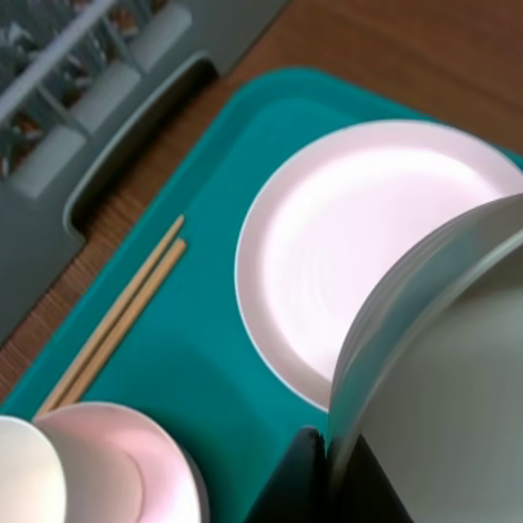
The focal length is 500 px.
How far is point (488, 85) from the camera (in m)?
0.343
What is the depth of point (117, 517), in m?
0.236
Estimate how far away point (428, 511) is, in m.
0.137
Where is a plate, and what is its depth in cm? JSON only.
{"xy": [381, 181], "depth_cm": 31.2}
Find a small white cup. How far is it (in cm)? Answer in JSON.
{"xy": [16, 488], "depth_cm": 19.8}
